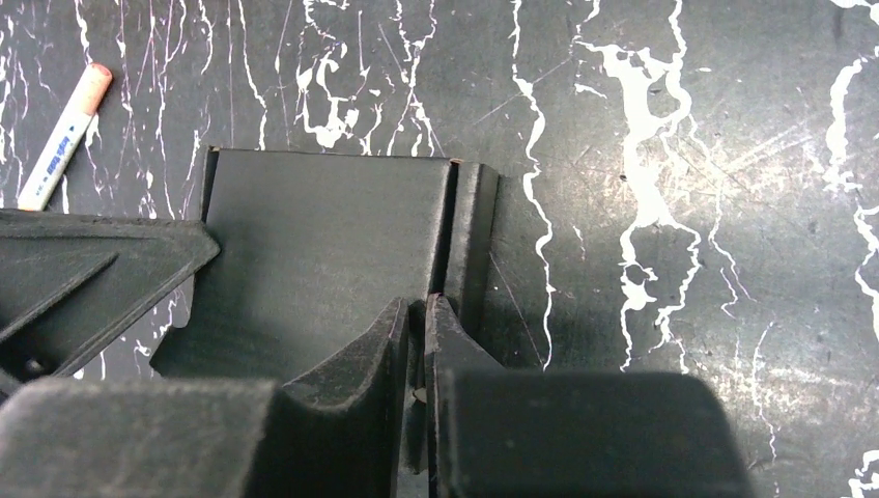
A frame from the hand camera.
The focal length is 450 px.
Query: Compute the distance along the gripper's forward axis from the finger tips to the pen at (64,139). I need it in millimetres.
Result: 158 mm.
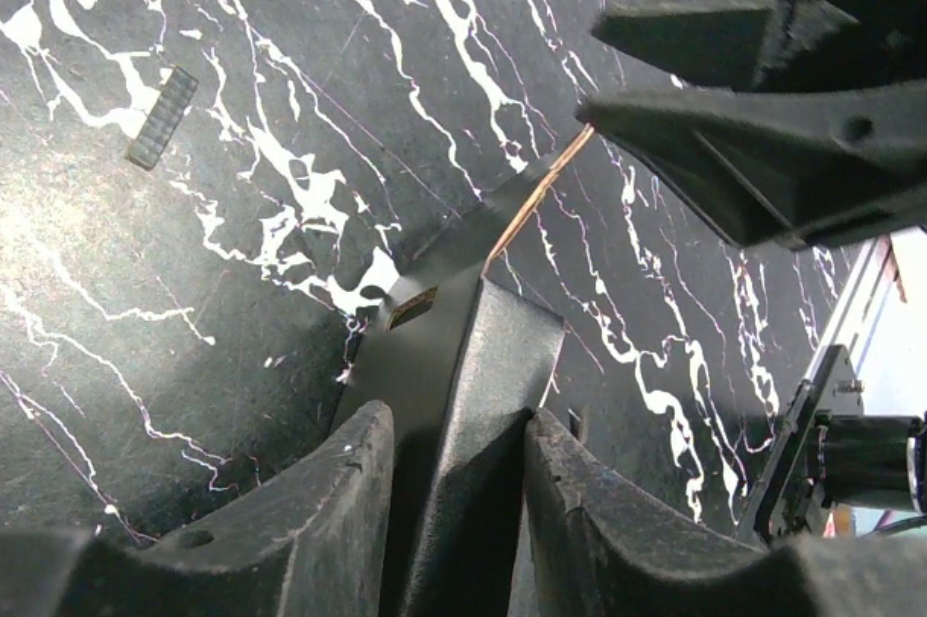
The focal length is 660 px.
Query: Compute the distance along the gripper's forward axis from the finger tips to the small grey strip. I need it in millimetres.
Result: 70 mm.
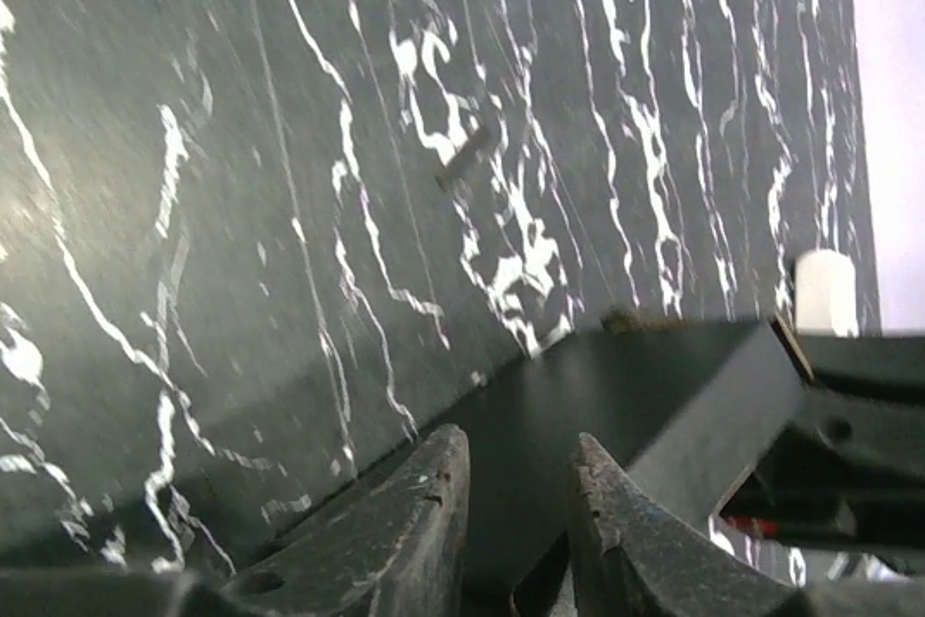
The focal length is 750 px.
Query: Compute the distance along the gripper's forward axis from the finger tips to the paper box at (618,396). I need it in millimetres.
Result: 37 mm.
